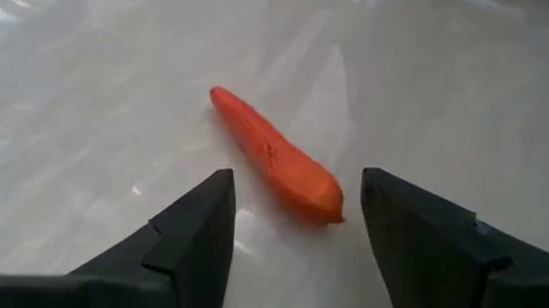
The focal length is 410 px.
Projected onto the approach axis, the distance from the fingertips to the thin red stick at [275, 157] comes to 0.3 in.
